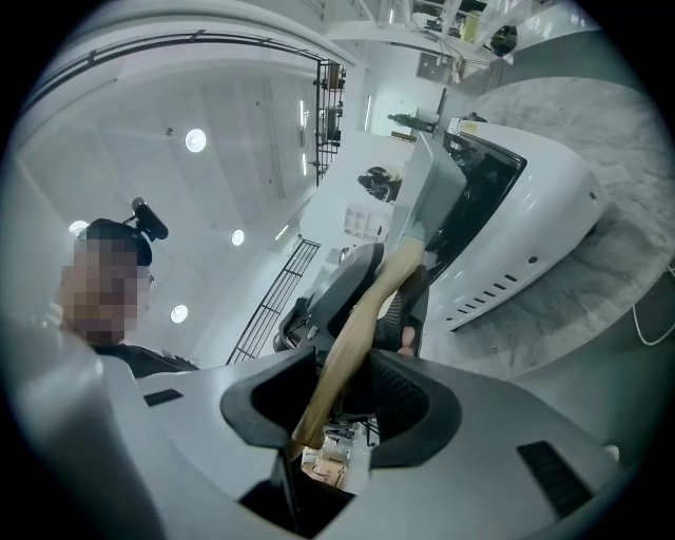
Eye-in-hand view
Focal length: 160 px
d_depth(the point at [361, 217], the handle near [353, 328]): 4.0 meters
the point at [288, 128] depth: 4.1 meters
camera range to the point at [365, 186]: 3.4 meters
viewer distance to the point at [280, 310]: 4.3 meters
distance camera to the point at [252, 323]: 4.0 meters
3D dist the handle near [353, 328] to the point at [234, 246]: 5.5 meters
